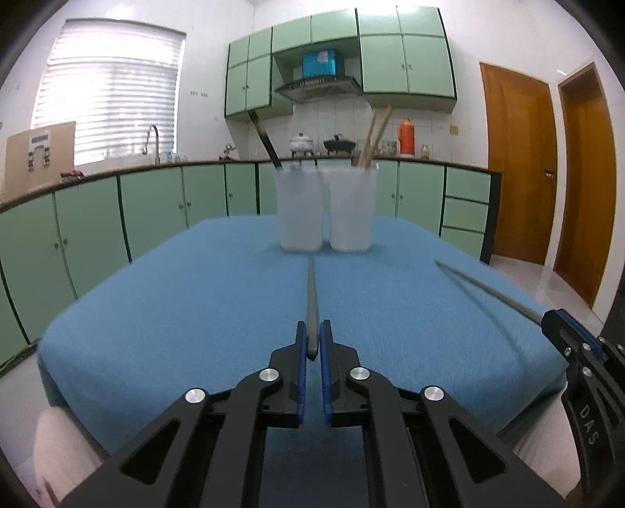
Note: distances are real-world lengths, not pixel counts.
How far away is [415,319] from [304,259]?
0.179 metres

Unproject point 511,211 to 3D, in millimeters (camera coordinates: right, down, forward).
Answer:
(1955, -529, 1701)

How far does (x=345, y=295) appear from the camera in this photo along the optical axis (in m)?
0.235

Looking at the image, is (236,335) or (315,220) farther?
(315,220)

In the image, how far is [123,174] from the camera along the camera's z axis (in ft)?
3.274

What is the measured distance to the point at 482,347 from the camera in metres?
0.149

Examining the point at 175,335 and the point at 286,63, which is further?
the point at 286,63

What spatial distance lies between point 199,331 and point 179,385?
59mm

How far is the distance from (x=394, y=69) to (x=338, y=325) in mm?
2129

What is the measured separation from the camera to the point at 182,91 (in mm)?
1600

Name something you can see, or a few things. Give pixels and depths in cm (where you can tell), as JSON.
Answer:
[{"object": "blue table", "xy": [176, 297], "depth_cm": 22.3}, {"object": "grey metal chopstick", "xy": [311, 297]}, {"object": "black chopstick", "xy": [266, 140]}]

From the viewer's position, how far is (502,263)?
170.8 centimetres

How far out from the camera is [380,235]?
46.0cm

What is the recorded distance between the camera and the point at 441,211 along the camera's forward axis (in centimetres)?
159.2

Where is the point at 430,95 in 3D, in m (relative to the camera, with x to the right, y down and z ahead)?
(0.932, -1.344, 1.365)

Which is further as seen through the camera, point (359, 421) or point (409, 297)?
point (409, 297)

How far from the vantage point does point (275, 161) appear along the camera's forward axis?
1.034 feet

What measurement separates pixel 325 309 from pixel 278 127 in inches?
109.53
